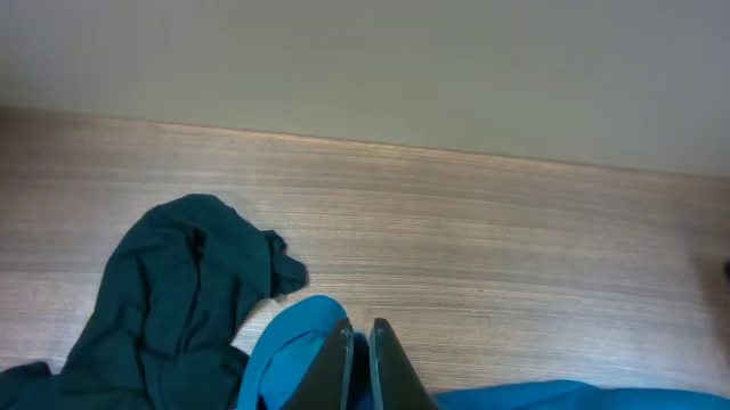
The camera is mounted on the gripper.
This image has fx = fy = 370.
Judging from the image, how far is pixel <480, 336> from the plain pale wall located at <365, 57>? A string stretched from pixel <480, 336> to the plain pale wall located at <365, 57> would measure 39.7 centimeters.
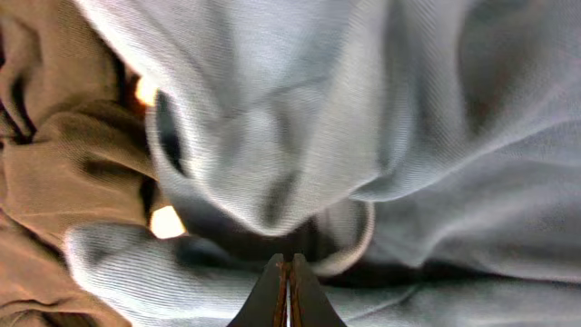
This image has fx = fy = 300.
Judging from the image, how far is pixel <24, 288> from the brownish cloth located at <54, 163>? A string stretched from pixel <24, 288> to the brownish cloth located at <54, 163> would measure 12.8 centimeters.
